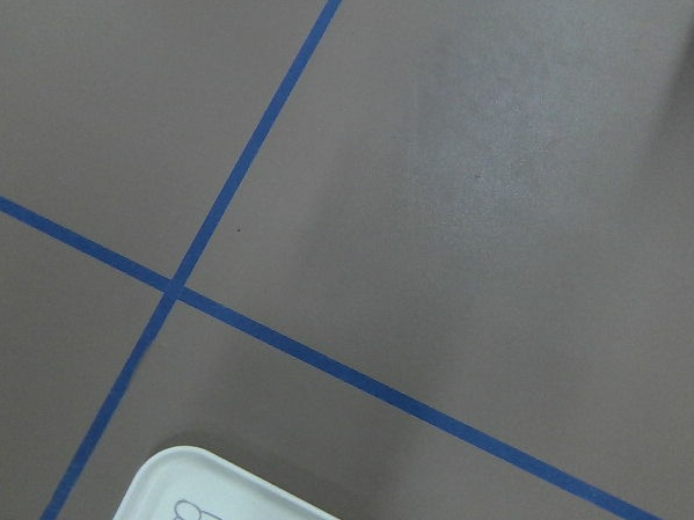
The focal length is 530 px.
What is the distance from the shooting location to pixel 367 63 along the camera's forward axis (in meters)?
0.398

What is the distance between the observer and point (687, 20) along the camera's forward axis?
0.393 metres

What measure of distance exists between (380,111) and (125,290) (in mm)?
222

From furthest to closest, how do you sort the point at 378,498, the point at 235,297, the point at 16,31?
the point at 16,31
the point at 235,297
the point at 378,498

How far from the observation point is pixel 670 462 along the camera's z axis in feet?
1.117

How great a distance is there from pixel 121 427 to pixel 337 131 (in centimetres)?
25.4

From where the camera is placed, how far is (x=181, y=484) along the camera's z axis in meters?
0.348

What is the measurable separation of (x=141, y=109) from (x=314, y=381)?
23.8 cm

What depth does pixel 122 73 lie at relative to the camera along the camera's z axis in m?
0.406

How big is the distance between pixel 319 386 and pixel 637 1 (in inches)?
14.53

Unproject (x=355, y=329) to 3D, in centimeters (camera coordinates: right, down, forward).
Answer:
(0.6, 4.7, 36.4)

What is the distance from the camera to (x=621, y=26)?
39.5 centimetres

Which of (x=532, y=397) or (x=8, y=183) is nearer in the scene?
(x=532, y=397)

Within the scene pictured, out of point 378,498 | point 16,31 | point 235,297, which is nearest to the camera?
point 378,498

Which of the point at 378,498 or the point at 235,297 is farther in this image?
the point at 235,297

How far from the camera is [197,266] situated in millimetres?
377

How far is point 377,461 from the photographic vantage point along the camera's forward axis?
34.9 centimetres

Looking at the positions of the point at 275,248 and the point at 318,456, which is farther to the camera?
the point at 275,248

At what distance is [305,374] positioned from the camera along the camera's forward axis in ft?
1.183

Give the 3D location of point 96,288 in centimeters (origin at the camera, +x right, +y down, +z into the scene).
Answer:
(-17.6, 2.0, 37.7)

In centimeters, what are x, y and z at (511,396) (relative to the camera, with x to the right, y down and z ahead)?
(10.9, 9.0, 35.2)

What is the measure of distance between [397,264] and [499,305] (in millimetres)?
74

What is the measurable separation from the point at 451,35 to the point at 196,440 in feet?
1.122
